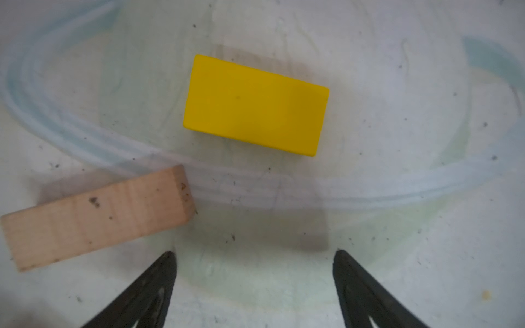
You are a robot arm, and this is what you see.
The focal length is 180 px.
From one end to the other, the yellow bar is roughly 6.0 centimeters.
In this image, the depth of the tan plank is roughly 8.2 centimeters.
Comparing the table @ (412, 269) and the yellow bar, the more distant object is the table.
